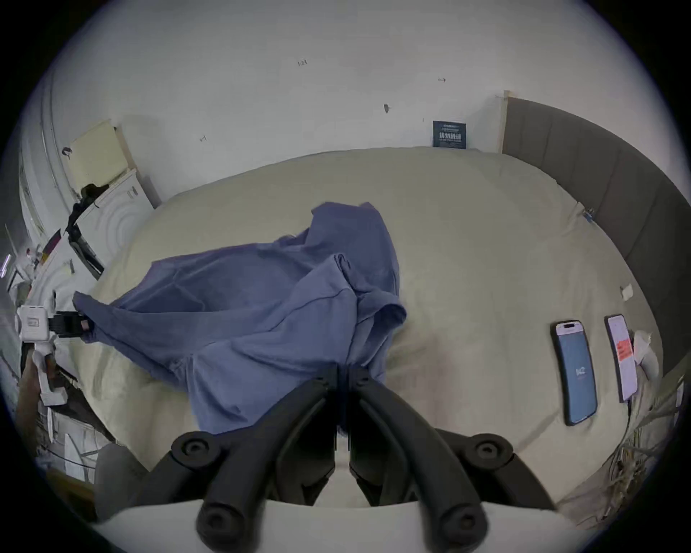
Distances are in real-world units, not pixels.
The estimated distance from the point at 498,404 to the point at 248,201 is 73 cm.
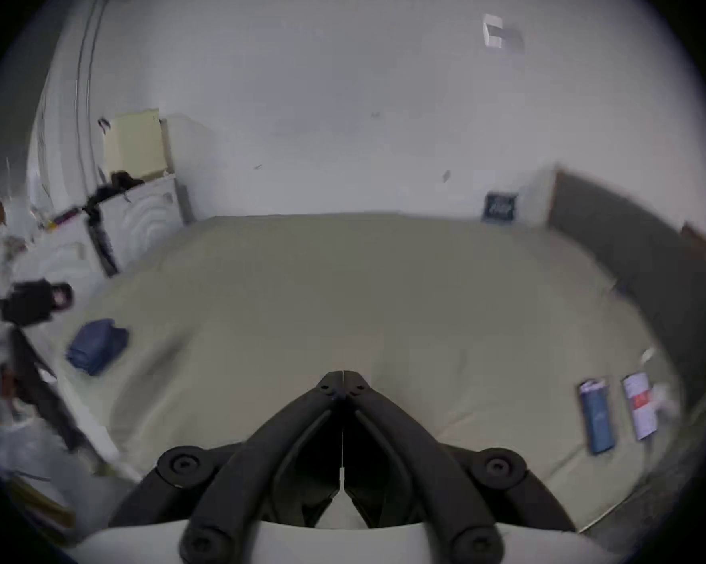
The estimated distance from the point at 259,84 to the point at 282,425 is 139 cm.
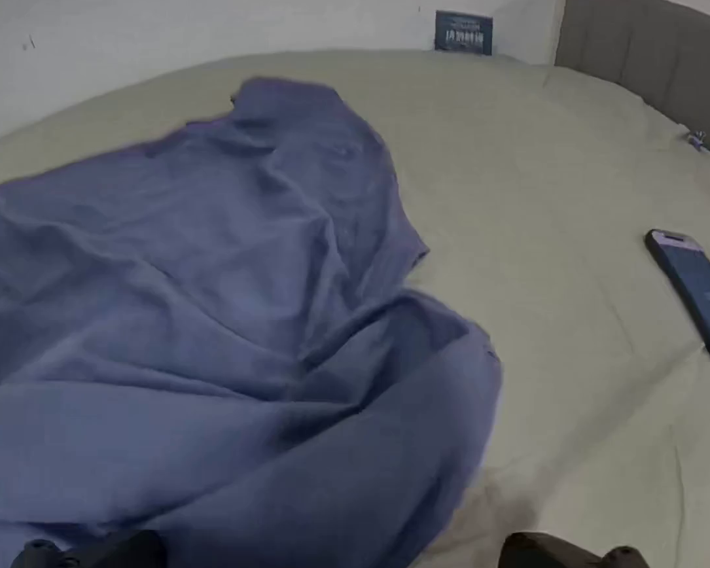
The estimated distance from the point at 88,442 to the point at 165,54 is 114 cm.
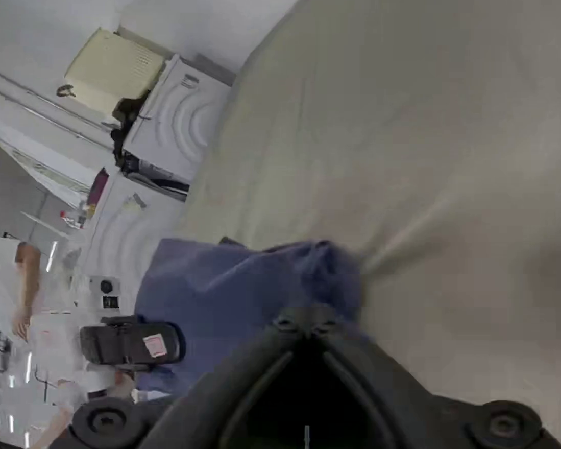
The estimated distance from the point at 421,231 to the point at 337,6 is 44 cm.
